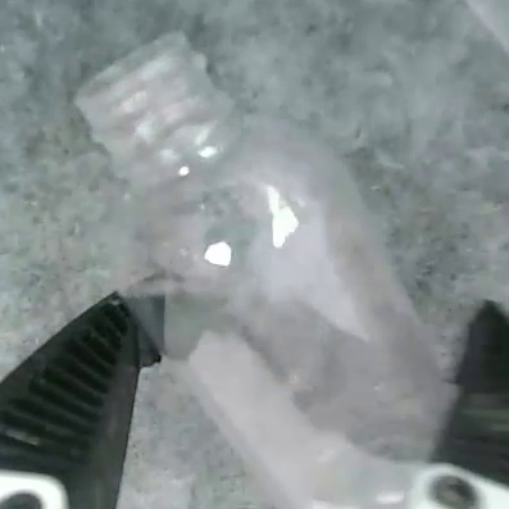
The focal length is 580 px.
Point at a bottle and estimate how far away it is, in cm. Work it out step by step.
Pixel: (294, 335)
Endpoints: (164, 325), (371, 227)
Size in pixels = √((371 − 164)² + (325 − 227)²) = 229 px
Actual size ≈ 4.9 cm
Depth = focal length × actual size ÷ size in pixels = 580 × 4.9 ÷ 229 = 12.4 cm
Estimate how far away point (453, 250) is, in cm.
12.8
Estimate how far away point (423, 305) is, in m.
0.130
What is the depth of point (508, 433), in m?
0.085
